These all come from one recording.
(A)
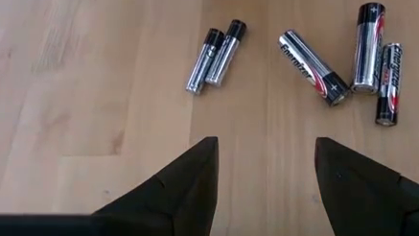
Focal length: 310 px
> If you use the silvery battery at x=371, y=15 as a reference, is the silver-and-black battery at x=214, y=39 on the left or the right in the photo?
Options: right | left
left
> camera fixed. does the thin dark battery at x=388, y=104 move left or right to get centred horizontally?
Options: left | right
left
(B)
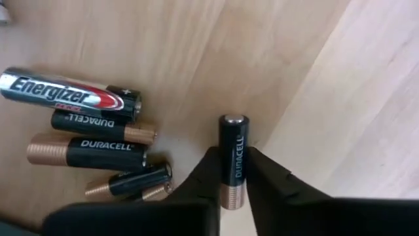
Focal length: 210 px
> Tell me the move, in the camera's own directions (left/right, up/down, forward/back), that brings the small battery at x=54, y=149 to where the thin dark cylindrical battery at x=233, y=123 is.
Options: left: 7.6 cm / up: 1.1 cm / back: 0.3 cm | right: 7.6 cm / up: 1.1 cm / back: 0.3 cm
right: 7.6 cm / up: 1.1 cm / back: 0.3 cm
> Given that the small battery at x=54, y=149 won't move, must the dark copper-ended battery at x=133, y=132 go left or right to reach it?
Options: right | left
left
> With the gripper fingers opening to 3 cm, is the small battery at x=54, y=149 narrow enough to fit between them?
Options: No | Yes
Yes
